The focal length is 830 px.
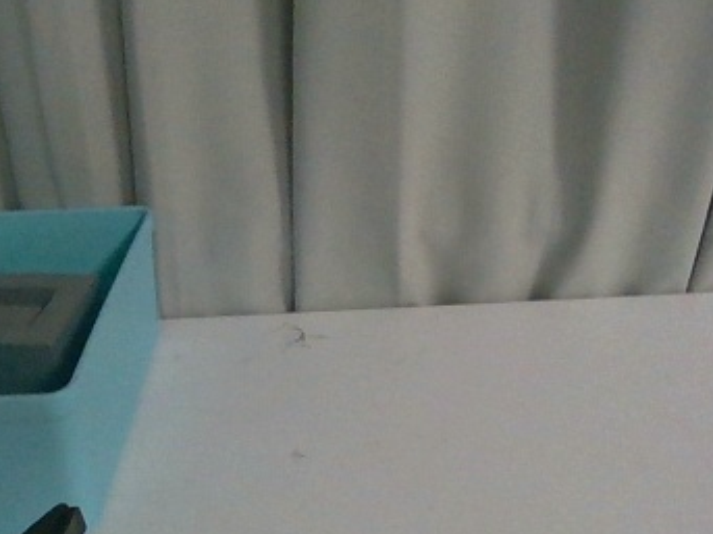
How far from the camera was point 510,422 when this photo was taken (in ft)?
1.779

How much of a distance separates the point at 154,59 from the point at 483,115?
23.0cm

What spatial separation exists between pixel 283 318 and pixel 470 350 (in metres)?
0.150

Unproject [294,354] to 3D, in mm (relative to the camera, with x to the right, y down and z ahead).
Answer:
(-47, 66, 615)

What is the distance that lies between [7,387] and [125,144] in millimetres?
198

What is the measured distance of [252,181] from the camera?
61.2 centimetres

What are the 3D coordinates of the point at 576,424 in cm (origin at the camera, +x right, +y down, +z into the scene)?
(14.3, 10.3, 54.0)

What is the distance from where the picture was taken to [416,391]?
22.53 inches

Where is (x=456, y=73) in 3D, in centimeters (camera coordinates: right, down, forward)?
(6.8, -13.2, 58.4)

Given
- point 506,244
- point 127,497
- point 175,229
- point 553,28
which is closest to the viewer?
point 127,497

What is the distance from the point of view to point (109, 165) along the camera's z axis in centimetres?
59.0

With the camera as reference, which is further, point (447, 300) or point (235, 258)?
point (447, 300)

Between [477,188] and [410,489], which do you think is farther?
[477,188]

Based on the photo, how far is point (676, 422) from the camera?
0.543 meters

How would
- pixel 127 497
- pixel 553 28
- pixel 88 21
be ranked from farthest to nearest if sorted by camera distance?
pixel 553 28, pixel 88 21, pixel 127 497

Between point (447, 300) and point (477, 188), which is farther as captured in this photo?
point (447, 300)

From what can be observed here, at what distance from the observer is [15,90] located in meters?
0.560

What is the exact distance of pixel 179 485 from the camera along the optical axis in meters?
0.488

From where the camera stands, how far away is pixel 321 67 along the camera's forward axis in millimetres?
556

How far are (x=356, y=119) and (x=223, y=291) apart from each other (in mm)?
178

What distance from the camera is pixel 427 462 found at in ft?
1.668

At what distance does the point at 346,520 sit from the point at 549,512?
0.117 meters

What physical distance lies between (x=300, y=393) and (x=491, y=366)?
0.459 feet
